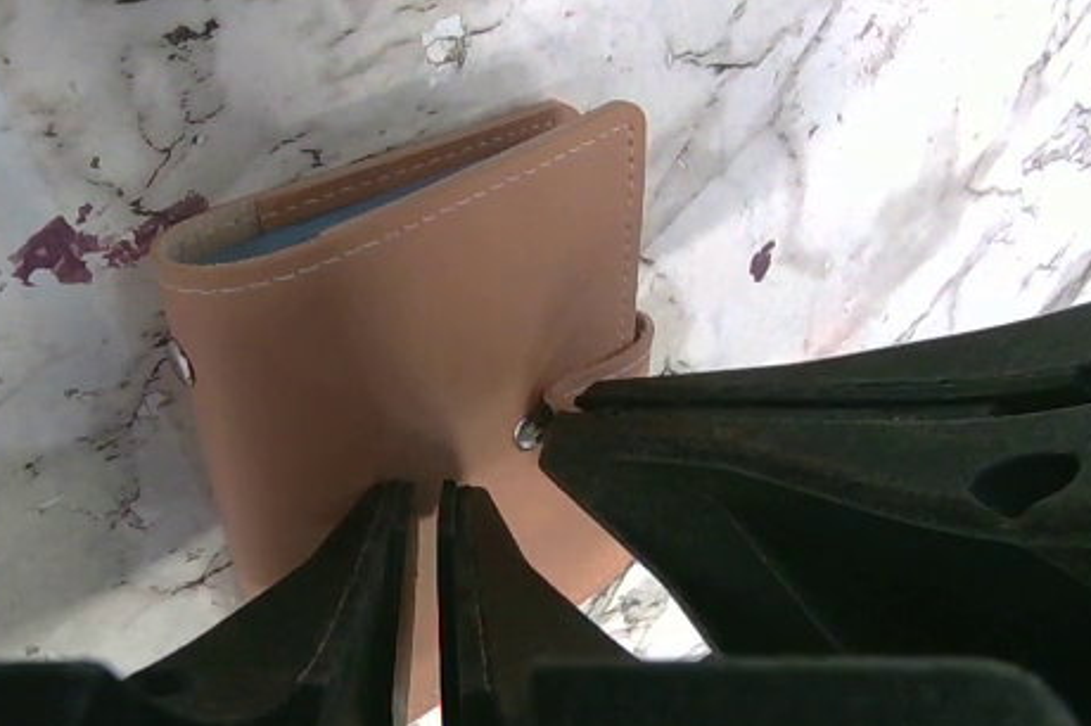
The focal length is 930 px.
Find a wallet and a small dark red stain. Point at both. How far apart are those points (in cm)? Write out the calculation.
Wallet: pixel (392, 316), depth ≈ 12.6 cm
Small dark red stain: pixel (60, 247), depth ≈ 11.5 cm
Gap across the image ≈ 4.1 cm
Depth gap = 12.6 - 11.5 = 1.1 cm
Distance = sqrt(gap across the image^2 + depth gap^2) = sqrt(4.1^2 + 1.1^2) = 4.2 cm
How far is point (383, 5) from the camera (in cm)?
12.7
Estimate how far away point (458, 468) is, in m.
0.153
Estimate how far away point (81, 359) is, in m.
0.123
